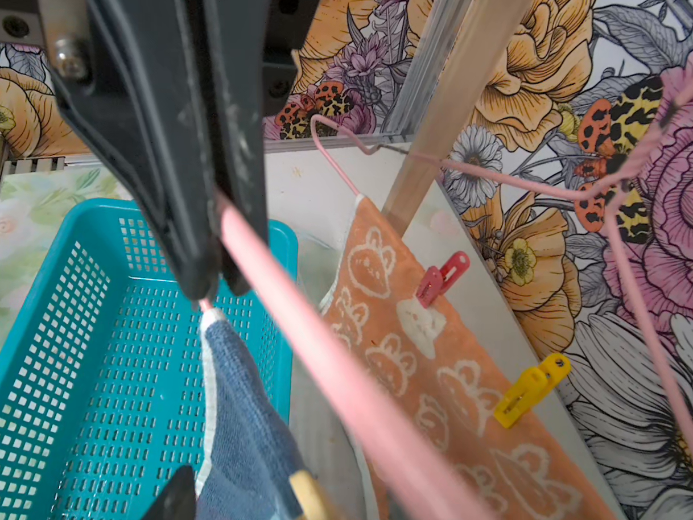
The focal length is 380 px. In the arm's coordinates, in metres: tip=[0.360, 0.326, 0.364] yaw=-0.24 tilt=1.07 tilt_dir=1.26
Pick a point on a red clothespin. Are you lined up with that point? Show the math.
Red clothespin: pixel (437, 281)
Spot straight below the gripper: (295, 478)
Offset right in the picture ≈ 0.110 m
Offset up in the picture ≈ 0.125 m
Picture right, in the arm's axes = (cos(yaw), sin(yaw)) = (cos(-0.24), sin(-0.24)) = (0.971, -0.238)
Picture up, in the arm's axes = (-sin(yaw), cos(yaw)) = (0.238, 0.971)
Move = offset right · picture right + offset up · picture up = 0.110 · (0.971, -0.238) + 0.125 · (0.238, 0.971) = (0.137, 0.095) m
Goal = tip + move = (0.360, 0.326) + (0.137, 0.095) = (0.497, 0.421) m
Distance to move = √(0.137² + 0.095²) = 0.167 m
Lined up (within 0.02 m)? 0.167 ≥ 0.02, so no
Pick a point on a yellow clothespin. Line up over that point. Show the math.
Yellow clothespin: pixel (536, 383)
Spot straight below the gripper: (295, 478)
Offset right in the picture ≈ 0.145 m
Offset up in the picture ≈ 0.056 m
Picture right, in the arm's axes = (cos(yaw), sin(yaw)) = (cos(-0.24), sin(-0.24)) = (0.971, -0.238)
Picture up, in the arm's axes = (-sin(yaw), cos(yaw)) = (0.238, 0.971)
Move = offset right · picture right + offset up · picture up = 0.145 · (0.971, -0.238) + 0.056 · (0.238, 0.971) = (0.154, 0.020) m
Goal = tip + move = (0.360, 0.326) + (0.154, 0.020) = (0.514, 0.346) m
Distance to move = √(0.154² + 0.020²) = 0.155 m
Lined up before moving (within 0.02 m)? 0.155 ≥ 0.02, so no
